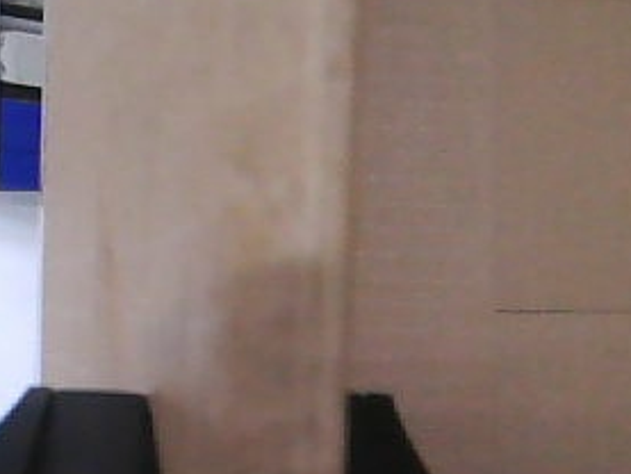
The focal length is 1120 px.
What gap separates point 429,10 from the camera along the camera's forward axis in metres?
0.355

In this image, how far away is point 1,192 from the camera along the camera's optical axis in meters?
0.848

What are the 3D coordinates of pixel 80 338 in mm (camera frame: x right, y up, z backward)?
(-38, -17, -181)

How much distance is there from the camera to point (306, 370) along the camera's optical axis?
3.15 inches

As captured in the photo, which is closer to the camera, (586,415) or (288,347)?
(288,347)

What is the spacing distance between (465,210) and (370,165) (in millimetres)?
34

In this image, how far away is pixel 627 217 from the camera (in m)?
0.376

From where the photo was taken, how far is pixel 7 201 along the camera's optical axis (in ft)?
2.750

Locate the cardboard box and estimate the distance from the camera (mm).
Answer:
(620, 308), 377 mm

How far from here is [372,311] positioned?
1.144 feet

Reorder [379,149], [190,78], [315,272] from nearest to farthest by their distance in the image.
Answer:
[315,272] → [190,78] → [379,149]

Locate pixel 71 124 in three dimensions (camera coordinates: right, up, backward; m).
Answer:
(-0.048, 0.022, -0.218)

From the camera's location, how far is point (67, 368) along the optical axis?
0.209m

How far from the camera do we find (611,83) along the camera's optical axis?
1.232ft

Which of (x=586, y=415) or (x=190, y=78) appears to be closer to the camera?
(x=190, y=78)

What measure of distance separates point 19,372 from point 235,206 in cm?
61.3

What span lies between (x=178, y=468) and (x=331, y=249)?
0.028 meters

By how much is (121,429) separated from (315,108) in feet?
0.129
